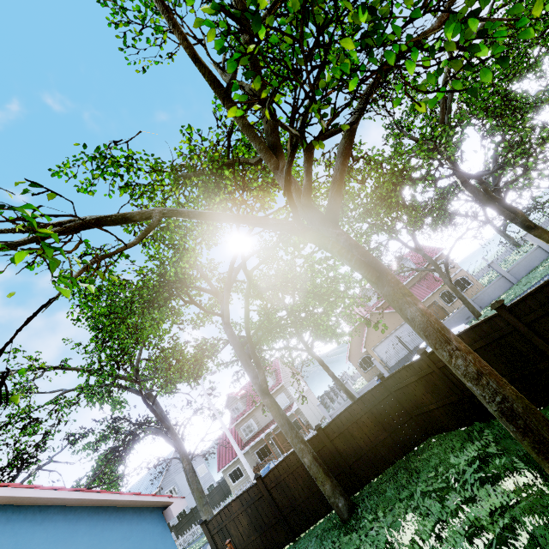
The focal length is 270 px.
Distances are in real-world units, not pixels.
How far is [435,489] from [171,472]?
1712 inches

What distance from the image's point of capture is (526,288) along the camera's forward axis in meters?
19.2

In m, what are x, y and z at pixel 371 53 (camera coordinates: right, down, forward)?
(0.99, -2.24, 2.79)

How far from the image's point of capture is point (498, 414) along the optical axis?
394 cm

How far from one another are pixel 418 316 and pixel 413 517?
5.56 meters

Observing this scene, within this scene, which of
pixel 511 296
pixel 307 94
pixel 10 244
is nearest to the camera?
pixel 307 94

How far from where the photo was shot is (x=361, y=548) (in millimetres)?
6895

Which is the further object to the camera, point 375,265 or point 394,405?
point 394,405

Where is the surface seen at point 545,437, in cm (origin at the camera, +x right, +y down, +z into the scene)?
(358, 215, 362)

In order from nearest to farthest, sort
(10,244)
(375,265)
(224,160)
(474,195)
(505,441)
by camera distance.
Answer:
1. (10,244)
2. (375,265)
3. (224,160)
4. (505,441)
5. (474,195)

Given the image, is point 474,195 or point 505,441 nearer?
point 505,441

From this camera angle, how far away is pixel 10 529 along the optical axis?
5441 millimetres

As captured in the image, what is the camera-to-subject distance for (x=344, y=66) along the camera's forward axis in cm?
250

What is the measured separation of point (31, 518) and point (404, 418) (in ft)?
35.9

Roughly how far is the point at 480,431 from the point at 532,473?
285 cm

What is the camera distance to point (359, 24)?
9.36 ft

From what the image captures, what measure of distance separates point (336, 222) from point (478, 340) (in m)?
5.48

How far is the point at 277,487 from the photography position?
36.9ft

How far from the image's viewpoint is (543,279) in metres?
18.4

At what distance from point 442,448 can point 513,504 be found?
3413mm

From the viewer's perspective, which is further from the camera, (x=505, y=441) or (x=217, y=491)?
(x=217, y=491)

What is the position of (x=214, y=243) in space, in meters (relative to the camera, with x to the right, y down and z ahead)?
(-1.64, -0.86, 7.55)

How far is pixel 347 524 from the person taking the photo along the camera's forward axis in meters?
8.72
